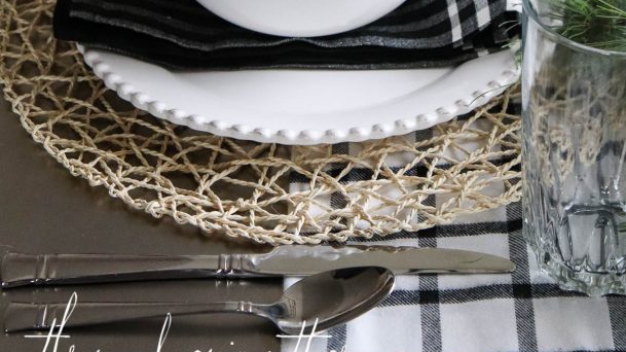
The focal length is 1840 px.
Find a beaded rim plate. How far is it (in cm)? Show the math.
Location: (307, 98)
Edge pixels: (105, 84), (507, 89)
Span in pixels = √((507 − 105)² + (89 − 84)²) = 402 px
Actual span ≈ 23.5 cm
Distance from the camera = focal length × actual span / span in pixels = 1840 × 23.5 / 402 = 107.6 cm
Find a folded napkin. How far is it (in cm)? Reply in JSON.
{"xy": [199, 39], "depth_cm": 109.7}
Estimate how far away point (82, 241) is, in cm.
102.9
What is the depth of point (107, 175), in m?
1.060
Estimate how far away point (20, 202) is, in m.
1.052
